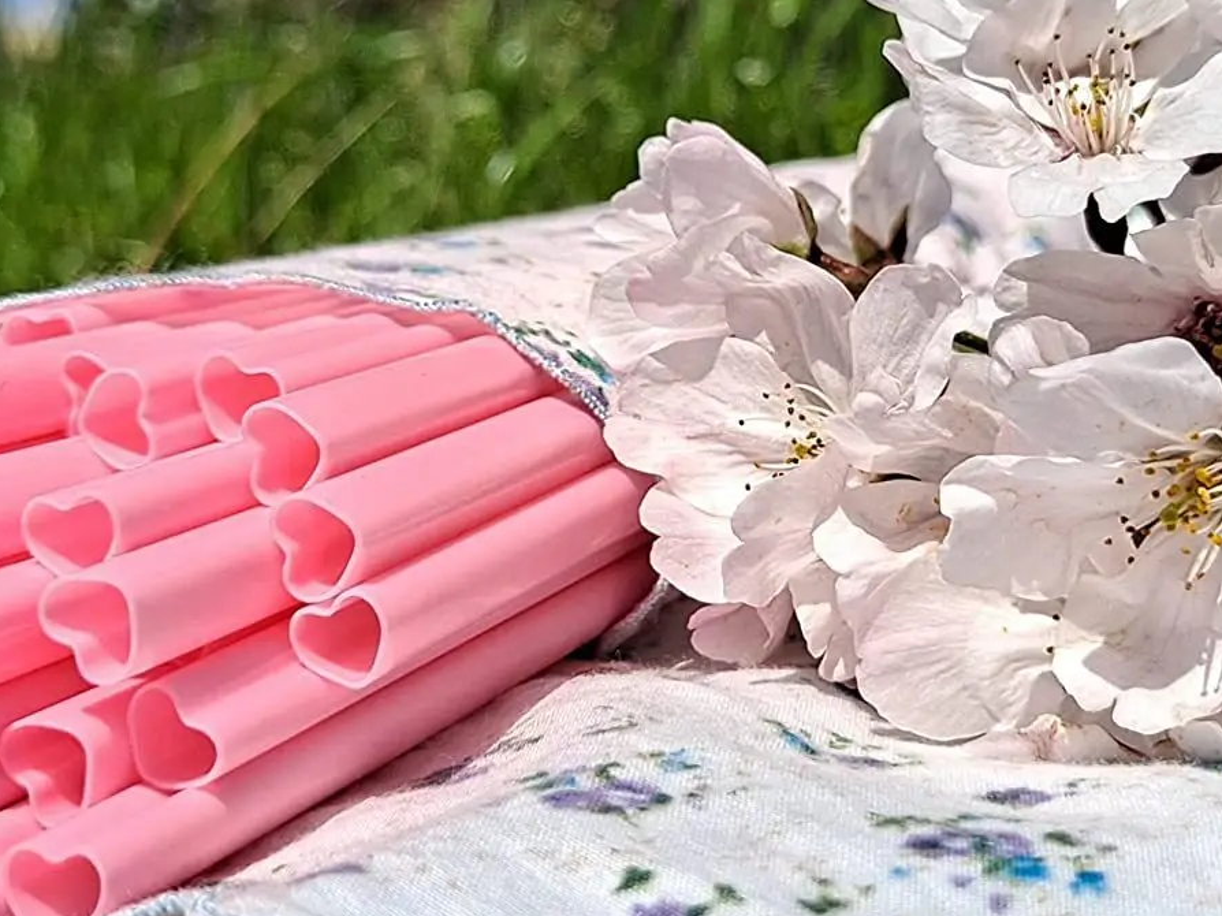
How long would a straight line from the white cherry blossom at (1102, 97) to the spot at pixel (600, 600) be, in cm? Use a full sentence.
The estimated distance from the spot at pixel (600, 600) to the white cherry blossom at (1102, 97) is 8.2 cm.
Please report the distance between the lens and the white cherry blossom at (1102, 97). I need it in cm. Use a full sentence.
The distance between the lens and the white cherry blossom at (1102, 97) is 28.5 cm.
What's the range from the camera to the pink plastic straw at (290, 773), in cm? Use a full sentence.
The pink plastic straw at (290, 773) is at a depth of 29.9 cm.
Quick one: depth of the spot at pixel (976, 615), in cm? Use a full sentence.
The spot at pixel (976, 615) has a depth from the camera of 29.3 cm.
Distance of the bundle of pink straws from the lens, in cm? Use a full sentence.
In this image, the depth of the bundle of pink straws is roughly 29.9 cm.
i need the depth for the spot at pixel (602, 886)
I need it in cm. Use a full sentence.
Seen from the camera, the spot at pixel (602, 886) lies at a depth of 26.3 cm.
